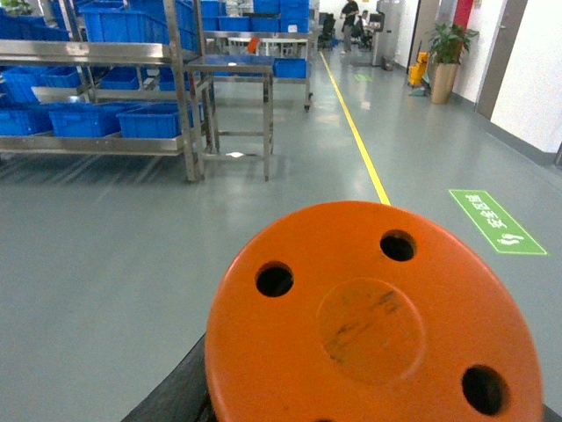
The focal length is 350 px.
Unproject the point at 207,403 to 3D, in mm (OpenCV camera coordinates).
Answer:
(-16, 37, 71)

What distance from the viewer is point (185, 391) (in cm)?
7.4

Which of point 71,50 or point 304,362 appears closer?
point 304,362

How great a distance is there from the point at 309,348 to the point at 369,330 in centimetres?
1.3

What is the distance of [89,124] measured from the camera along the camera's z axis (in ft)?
7.373

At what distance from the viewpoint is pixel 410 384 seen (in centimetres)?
6.6

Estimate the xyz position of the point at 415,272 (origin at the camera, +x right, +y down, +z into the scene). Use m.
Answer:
(0.028, 0.012, 0.078)

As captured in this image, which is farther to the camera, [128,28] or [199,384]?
[128,28]

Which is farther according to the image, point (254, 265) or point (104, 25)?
point (104, 25)

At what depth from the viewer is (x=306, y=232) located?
84mm

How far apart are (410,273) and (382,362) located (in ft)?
0.067

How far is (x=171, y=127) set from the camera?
88.10 inches

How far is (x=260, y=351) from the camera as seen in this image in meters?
0.071

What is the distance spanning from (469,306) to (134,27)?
2308 millimetres

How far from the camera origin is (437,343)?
70mm

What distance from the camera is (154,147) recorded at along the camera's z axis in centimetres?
226.2
